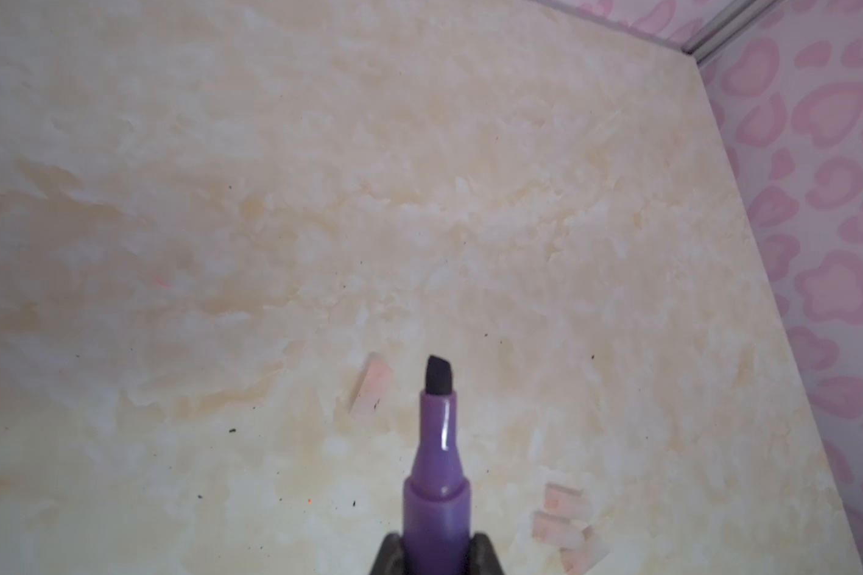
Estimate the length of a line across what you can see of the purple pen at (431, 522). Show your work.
Actual size ≈ 1.4 cm
Edges: (403, 522), (470, 523)
Apparent size = sqrt((470 - 403)^2 + (523 - 522)^2) = 67 px
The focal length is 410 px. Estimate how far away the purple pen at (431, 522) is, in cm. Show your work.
Distance = focal length * actual size / apparent size = 410 * 1.4 / 67 = 8.6 cm
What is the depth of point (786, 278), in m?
0.577
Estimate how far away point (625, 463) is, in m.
0.356
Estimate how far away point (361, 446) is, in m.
0.258
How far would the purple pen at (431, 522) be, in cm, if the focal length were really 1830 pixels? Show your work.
Distance = focal length * actual size / apparent size = 1830 * 1.4 / 67 = 38.2 cm
